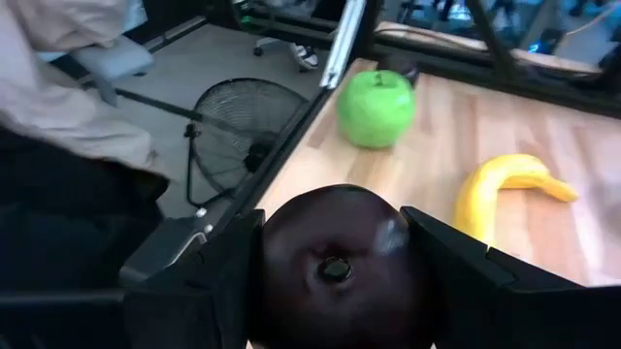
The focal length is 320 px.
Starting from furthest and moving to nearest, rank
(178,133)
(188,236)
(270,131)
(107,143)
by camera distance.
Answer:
(178,133) > (270,131) > (107,143) > (188,236)

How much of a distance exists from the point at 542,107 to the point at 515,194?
0.207m

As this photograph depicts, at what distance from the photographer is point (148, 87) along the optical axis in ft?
6.281

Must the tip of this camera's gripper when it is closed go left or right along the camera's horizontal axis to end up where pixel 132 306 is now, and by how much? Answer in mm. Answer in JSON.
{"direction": "left", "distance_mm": 31}

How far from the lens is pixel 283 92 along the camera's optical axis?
3.006ft

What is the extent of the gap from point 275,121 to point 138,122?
1.052 meters

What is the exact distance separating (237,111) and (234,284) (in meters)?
1.001

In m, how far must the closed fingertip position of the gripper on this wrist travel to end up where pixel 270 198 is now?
0.181

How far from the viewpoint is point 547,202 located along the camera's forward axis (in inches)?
11.99

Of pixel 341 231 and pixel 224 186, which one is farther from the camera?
pixel 224 186

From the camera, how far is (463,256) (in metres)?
0.070

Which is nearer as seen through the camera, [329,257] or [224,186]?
[329,257]

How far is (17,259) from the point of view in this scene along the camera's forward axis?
34.6cm

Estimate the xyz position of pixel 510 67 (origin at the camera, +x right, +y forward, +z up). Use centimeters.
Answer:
(27.8, 43.1, 14.5)

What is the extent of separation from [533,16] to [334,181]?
2123 mm

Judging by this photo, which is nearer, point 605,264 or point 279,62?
point 605,264

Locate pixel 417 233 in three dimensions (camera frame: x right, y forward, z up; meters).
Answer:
(0.031, 0.090, -0.017)

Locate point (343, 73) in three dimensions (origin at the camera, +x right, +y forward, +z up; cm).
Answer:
(5.0, 46.6, 14.6)

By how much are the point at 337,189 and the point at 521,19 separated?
231.8 cm

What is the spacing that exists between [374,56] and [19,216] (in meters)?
0.516

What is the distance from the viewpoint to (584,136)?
15.36 inches

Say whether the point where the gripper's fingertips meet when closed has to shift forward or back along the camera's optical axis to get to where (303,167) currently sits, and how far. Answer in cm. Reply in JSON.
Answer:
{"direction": "forward", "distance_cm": 20.7}

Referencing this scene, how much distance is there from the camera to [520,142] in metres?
0.371

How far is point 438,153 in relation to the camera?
34.6 centimetres

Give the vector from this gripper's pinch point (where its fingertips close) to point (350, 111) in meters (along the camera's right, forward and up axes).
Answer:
(0.030, 0.198, 0.078)

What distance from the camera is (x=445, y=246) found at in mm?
76

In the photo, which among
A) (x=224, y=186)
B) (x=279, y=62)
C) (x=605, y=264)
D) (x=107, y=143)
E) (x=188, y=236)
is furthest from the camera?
(x=279, y=62)
